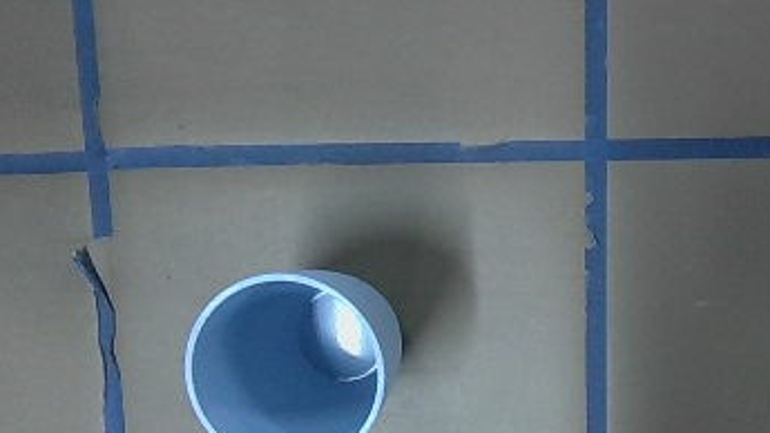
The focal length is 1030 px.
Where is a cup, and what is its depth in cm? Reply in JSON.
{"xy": [295, 353], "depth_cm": 49.9}
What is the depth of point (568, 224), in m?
0.493
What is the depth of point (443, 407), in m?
0.510
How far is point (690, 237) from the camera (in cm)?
49.2
